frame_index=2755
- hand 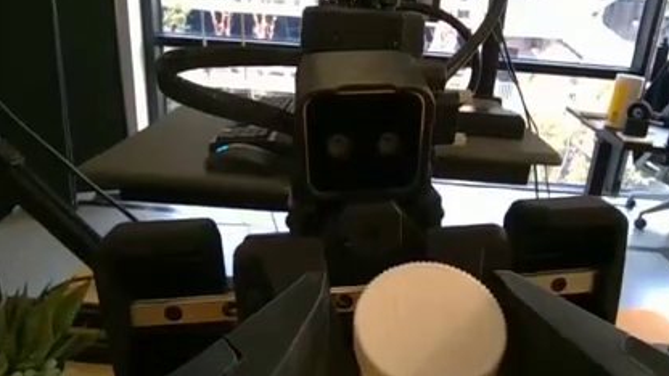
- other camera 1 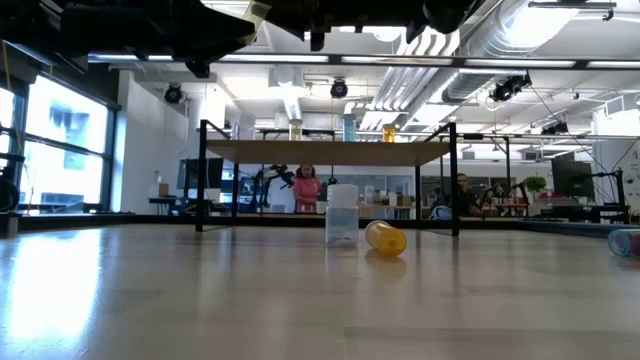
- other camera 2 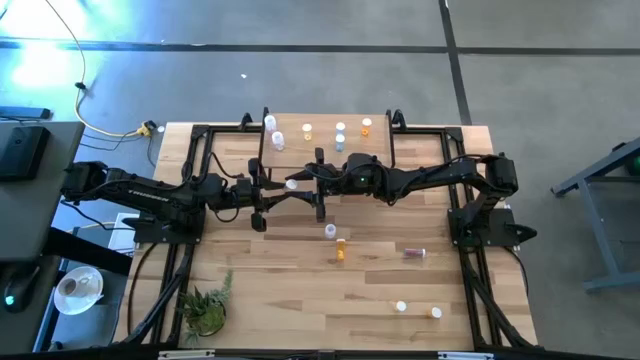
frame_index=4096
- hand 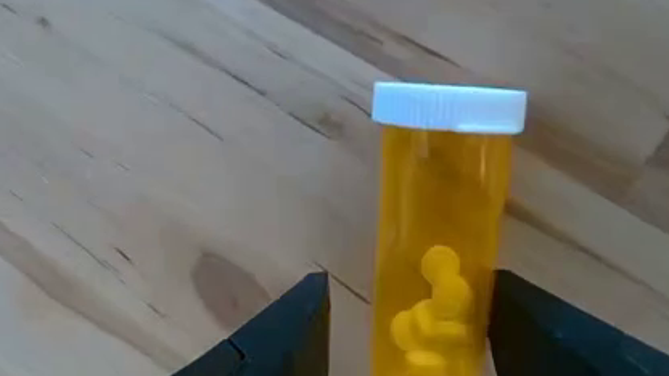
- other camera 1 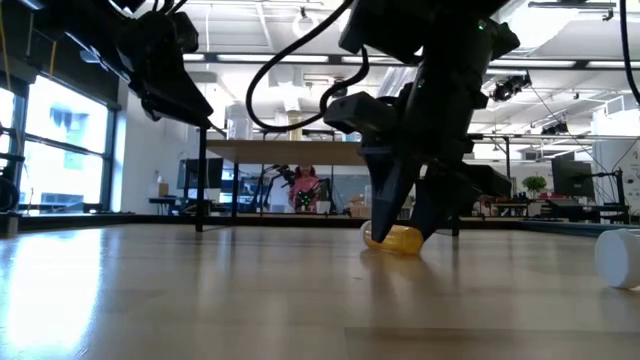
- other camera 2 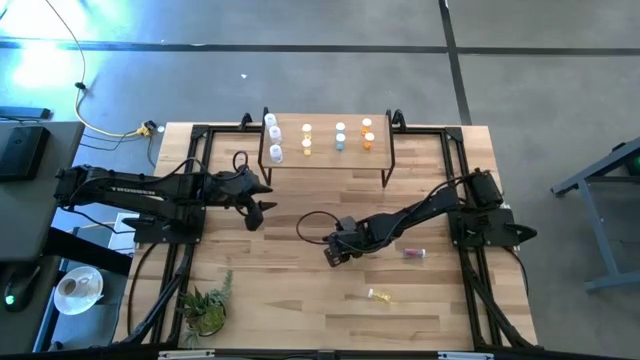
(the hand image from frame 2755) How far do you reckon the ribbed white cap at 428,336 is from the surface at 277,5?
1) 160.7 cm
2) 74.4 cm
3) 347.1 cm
3
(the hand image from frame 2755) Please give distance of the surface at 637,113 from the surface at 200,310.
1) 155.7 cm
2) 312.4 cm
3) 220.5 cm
3
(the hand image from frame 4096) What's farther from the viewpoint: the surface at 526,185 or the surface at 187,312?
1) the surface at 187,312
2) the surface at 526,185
1
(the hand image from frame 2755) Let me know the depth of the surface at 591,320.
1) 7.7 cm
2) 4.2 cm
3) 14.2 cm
1
